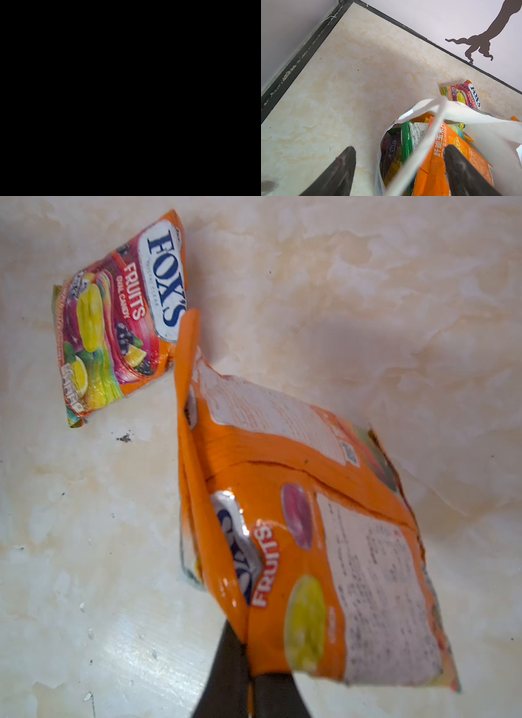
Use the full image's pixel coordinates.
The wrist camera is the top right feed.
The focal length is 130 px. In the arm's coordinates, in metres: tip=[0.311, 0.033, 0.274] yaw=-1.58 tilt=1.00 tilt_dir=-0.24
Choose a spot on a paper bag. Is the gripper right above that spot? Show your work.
Paper bag: pixel (501, 146)
Going straight down, the gripper lands at: (362, 155)
Error right in the picture ≈ 0.207 m
Error up in the picture ≈ 0.011 m
Picture right, in the arm's axes = (cos(yaw), sin(yaw)) = (cos(-1.58), sin(-1.58)) = (-0.009, -1.000)
Picture up, in the arm's axes = (-sin(yaw), cos(yaw)) = (1.000, -0.009)
Move = error right · picture right + error up · picture up = 0.207 · (-0.009, -1.000) + 0.011 · (1.000, -0.009) = (0.009, -0.207) m
Target = tip + move = (0.311, 0.033) + (0.009, -0.207) = (0.320, -0.174) m
Distance to move = √(0.009² + (-0.207)²) = 0.207 m
Lined up (within 0.02 m)? 0.207 ≥ 0.02, so no
